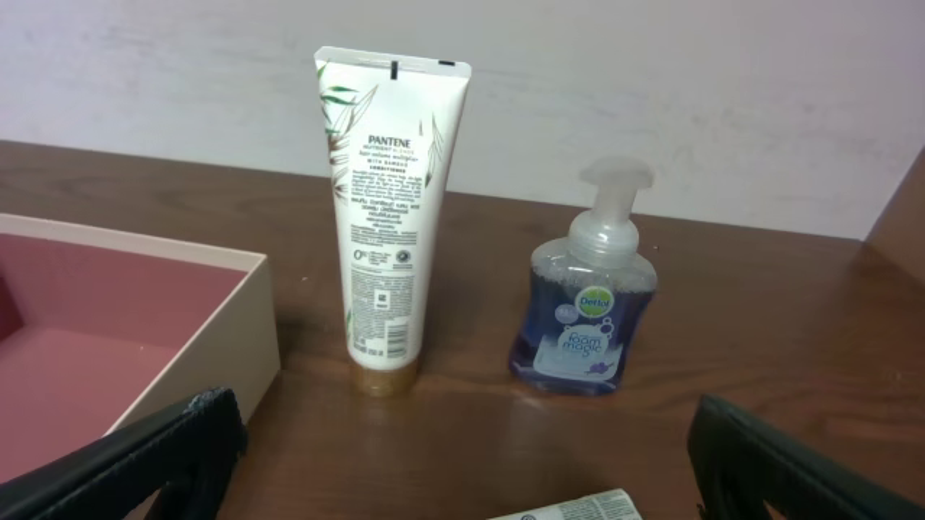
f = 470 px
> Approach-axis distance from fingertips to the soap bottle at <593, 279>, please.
about 17.9 centimeters
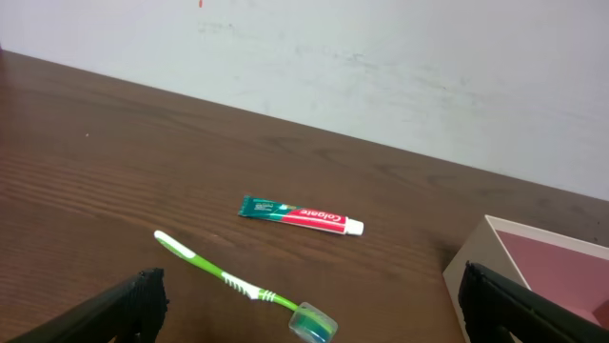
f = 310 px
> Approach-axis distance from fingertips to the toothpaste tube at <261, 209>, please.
about 23.5 centimeters
